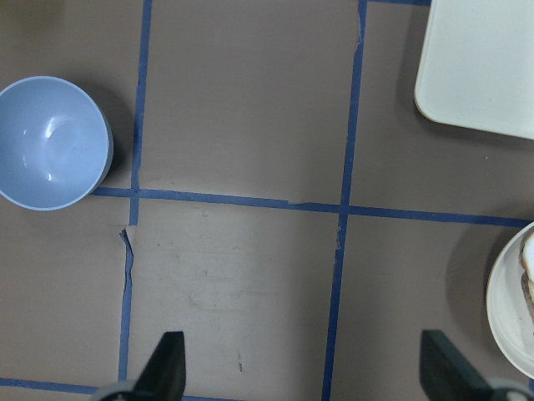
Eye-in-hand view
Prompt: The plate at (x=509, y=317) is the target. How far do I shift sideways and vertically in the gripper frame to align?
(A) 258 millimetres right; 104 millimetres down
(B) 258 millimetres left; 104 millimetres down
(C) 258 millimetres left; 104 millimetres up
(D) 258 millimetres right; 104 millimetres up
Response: (A)

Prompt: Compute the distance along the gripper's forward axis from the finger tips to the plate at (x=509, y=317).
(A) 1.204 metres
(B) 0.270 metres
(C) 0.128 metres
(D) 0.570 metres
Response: (B)

